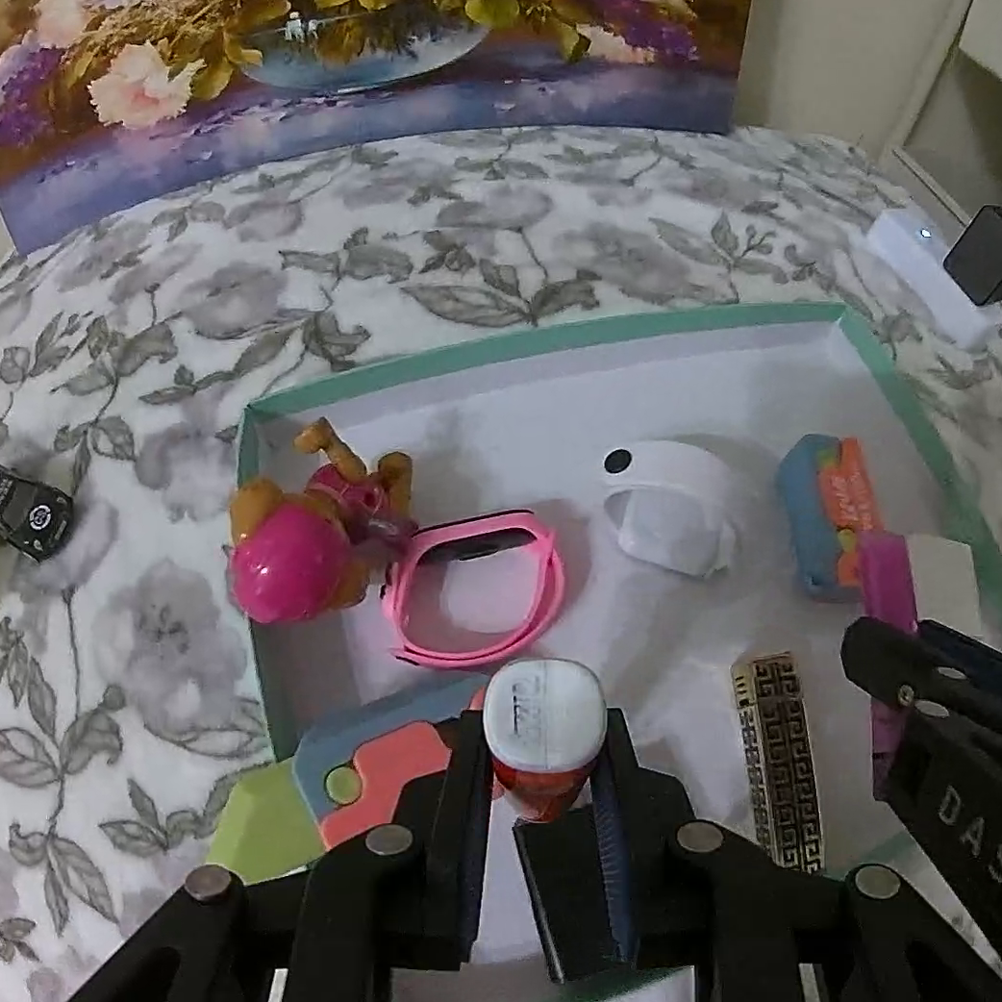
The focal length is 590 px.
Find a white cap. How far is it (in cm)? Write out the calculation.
Location: (544, 707)
Opposite edges: (483, 715), (606, 715)
Size in pixels = 606 − 483 = 123 px
Real size ≈ 2.1 cm
Distance = focal length × real size ÷ size in pixels = 590 × 2.1 ÷ 123 = 10.1 cm
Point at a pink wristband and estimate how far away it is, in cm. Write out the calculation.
Location: (513, 529)
Opposite edges: (383, 610), (563, 574)
Size in pixels = √((563 − 383)² + (610 − 574)²) = 184 px
Real size ≈ 6.1 cm
Distance = focal length × real size ÷ size in pixels = 590 × 6.1 ÷ 184 = 19.6 cm
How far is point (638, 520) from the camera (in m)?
0.226
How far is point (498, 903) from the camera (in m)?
0.173
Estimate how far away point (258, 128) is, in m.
0.294
